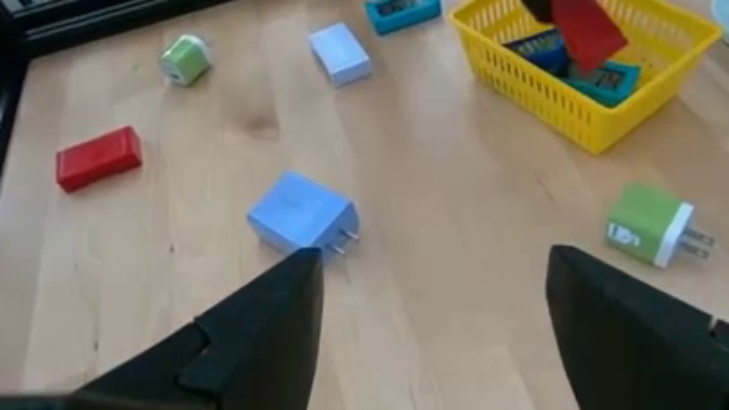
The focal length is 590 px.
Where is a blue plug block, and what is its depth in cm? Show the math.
Location: (304, 215)
Opposite edges: (262, 199), (346, 241)
Apparent span = √((346 - 262)² + (241 - 199)²) = 94 px
True span ≈ 6.2 cm
Distance = focal length · true span / apparent span = 590 · 6.2 / 94 = 38.9 cm
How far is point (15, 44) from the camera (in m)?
0.577
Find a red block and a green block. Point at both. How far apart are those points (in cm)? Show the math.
Red block: at (107, 156), depth ≈ 45.4 cm
Green block: at (648, 221), depth ≈ 32.3 cm
Difference across the image ≈ 36.5 cm
Depth difference = 45.4 - 32.3 = 13.1 cm
Distance = √(difference across the image² + depth difference²) = √(36.5² + 13.1²) = 38.8 cm
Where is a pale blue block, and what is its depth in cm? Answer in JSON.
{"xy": [340, 51], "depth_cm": 49.3}
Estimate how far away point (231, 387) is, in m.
0.061
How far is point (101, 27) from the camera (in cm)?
59.0
